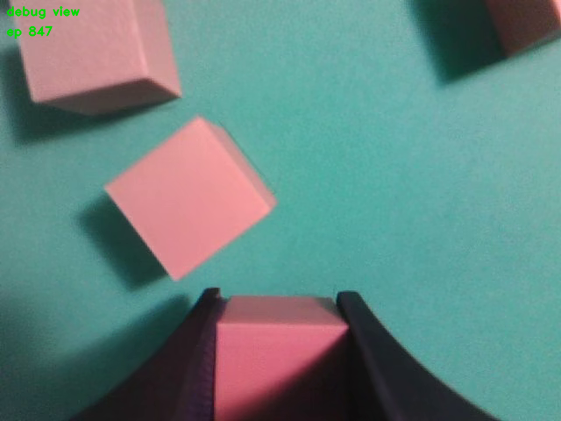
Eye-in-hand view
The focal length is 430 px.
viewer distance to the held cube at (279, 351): 101 millimeters.
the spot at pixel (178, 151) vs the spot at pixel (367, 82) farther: The spot at pixel (367, 82).
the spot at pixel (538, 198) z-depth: 134 millimeters.
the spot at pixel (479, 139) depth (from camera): 134 millimeters.
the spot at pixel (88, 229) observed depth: 139 millimeters.
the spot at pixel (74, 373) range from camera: 142 millimeters.
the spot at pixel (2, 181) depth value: 140 millimeters.
